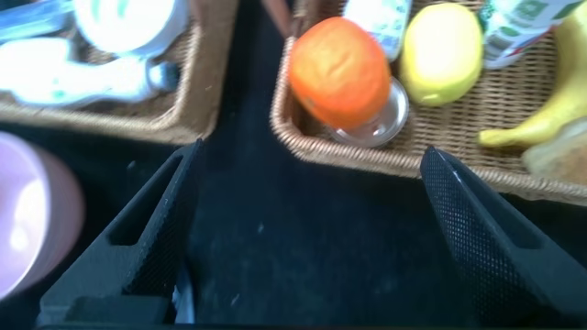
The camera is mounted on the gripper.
After turning this image a quarter turn counterclockwise, is the banana above or below the orange @ (x=339, y=67)? Above
Assuming the white bottle @ (x=48, y=81) and the orange @ (x=339, y=67) were identical in real size, which would cover fewer pixels, the orange @ (x=339, y=67) or the white bottle @ (x=48, y=81)? The white bottle
To move the banana onto the spot of the orange @ (x=339, y=67) by the shortest path, which way does it go in the image, right or left? Left
